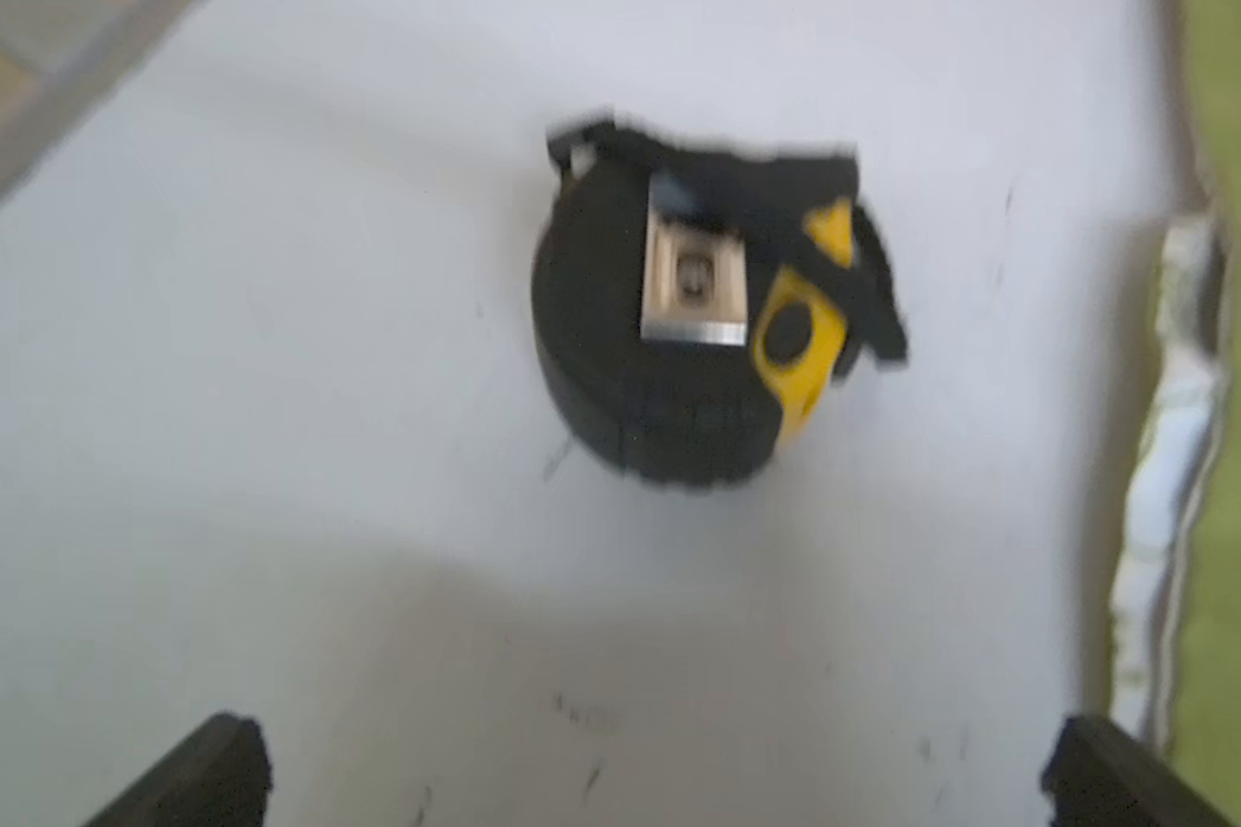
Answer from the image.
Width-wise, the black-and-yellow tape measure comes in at 3 inches.
